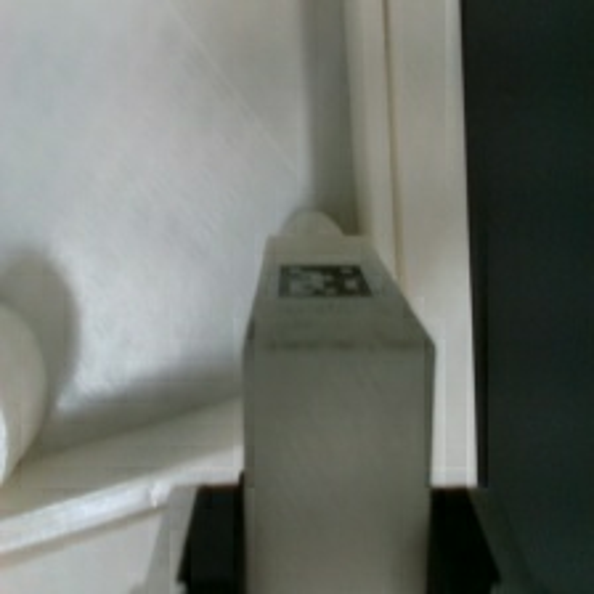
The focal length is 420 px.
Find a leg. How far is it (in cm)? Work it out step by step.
Position in the image: (327, 372)
Edge pixels: (245, 403), (430, 403)
Span in pixels = 430 - 245 = 185 px
True span ≈ 2.9 cm
Distance = focal length · true span / span in pixels = 420 · 2.9 / 185 = 6.6 cm
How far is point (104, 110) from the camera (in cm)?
14.4
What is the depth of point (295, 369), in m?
0.064
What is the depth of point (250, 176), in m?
0.150
